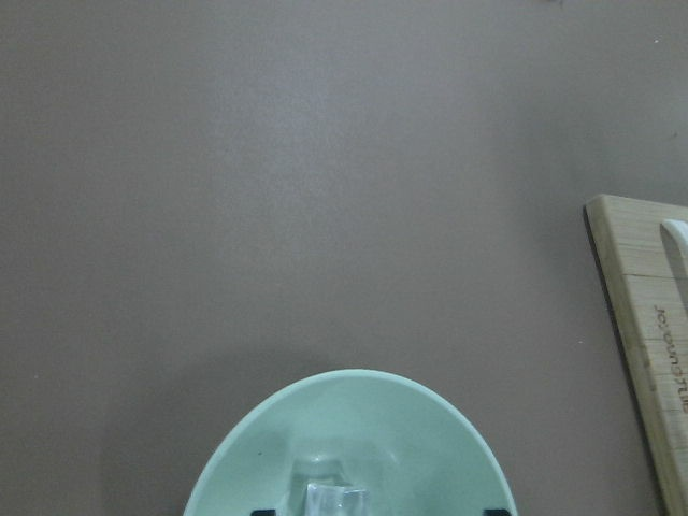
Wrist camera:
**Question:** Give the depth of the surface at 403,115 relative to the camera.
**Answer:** 0.341 meters.

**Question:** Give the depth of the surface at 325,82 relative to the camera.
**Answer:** 0.326 meters.

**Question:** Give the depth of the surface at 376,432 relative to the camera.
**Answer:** 0.225 meters.

